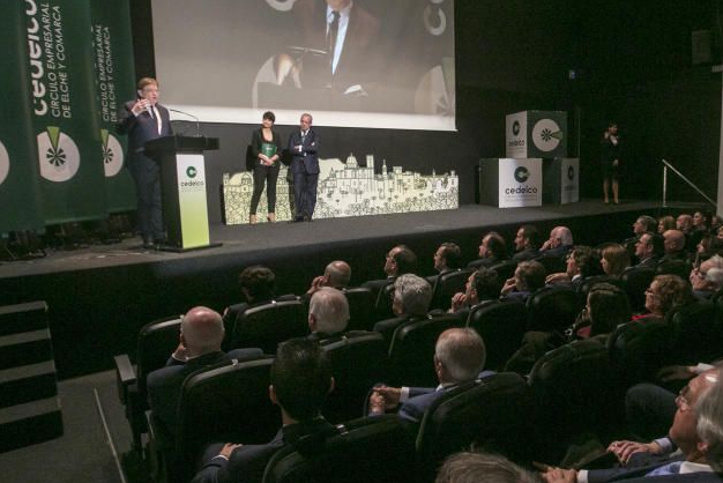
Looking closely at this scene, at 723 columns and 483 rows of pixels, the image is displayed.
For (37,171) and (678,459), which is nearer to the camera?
(678,459)

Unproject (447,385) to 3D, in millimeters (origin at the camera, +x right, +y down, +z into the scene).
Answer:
(275, 446, 1650)

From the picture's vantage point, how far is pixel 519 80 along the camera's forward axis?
31.3ft

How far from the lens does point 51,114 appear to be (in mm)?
5053

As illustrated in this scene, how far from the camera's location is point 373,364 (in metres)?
2.07

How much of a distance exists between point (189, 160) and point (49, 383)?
6.17ft

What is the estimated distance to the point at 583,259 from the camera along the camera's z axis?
10.8 ft

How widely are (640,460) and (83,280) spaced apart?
11.2 ft

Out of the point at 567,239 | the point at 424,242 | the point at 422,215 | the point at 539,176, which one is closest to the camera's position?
the point at 567,239

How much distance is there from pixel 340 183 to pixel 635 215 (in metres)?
4.31

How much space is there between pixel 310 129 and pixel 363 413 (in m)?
4.99

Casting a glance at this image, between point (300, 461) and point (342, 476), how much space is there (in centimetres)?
12

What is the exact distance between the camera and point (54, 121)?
508 cm

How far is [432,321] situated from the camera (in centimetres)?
221

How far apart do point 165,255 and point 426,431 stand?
3169 millimetres

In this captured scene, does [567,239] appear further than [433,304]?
Yes

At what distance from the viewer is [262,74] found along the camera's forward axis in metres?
6.75

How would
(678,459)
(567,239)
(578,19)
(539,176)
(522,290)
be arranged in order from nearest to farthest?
(678,459)
(522,290)
(567,239)
(539,176)
(578,19)

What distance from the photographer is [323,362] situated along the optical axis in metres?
1.34

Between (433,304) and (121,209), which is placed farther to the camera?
(121,209)

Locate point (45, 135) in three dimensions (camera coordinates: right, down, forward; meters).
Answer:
(-2.61, -0.90, 5.04)

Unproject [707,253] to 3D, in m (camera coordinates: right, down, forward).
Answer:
(2.75, 0.10, 3.88)

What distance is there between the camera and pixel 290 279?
14.9 ft
